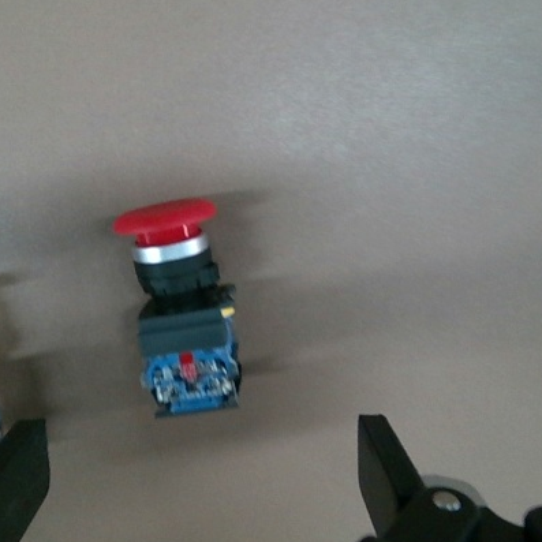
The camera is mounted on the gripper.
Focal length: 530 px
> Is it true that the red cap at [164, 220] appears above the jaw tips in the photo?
Yes.
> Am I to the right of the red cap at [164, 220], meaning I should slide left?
Yes.
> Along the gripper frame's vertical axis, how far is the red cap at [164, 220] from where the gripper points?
Up by 0.061 m.
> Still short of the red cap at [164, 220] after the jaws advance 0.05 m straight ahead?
No.
